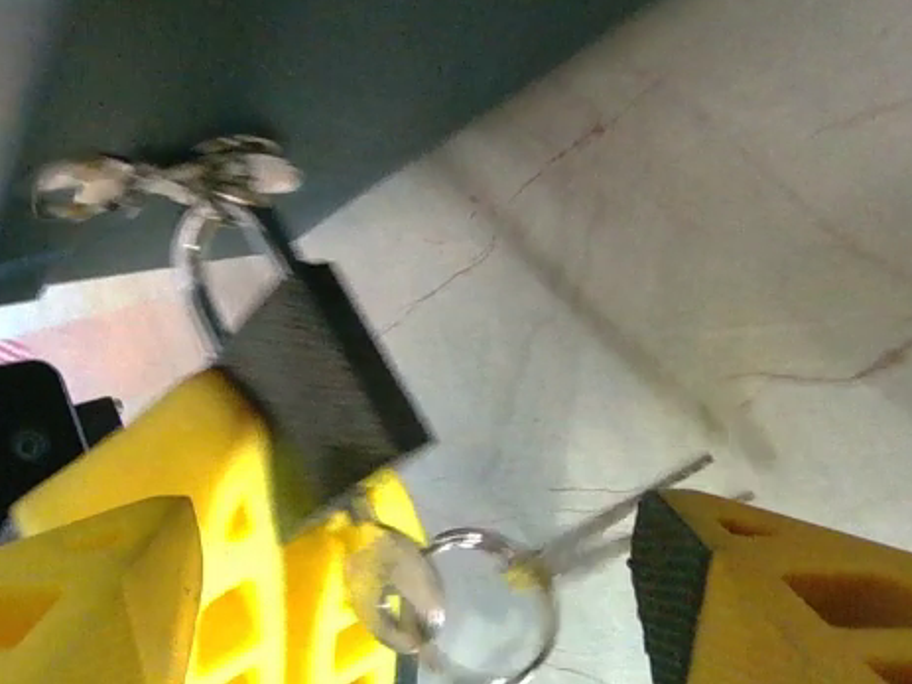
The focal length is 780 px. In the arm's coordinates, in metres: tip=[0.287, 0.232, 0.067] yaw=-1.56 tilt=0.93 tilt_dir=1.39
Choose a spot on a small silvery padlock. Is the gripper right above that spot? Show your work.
Small silvery padlock: pixel (306, 361)
Where the gripper would land: (692, 394)
Gap right in the image ≈ -0.018 m
Gap up in the image ≈ 0.018 m
Image right, in the arm's axes = (cos(yaw), sin(yaw)) = (cos(-1.56), sin(-1.56)) = (0.011, -1.000)
Image up, in the arm's axes = (-sin(yaw), cos(yaw)) = (1.000, 0.011)
Move = gap right · image right + gap up · image up = -0.018 · (0.011, -1.000) + 0.018 · (1.000, 0.011) = (0.018, 0.018) m
Goal = tip + move = (0.287, 0.232) + (0.018, 0.018) = (0.305, 0.250) m
Length of the move = √(0.018² + 0.018²) = 0.025 m
Lined up (within 0.02 m)? 0.025 ≥ 0.02, so no
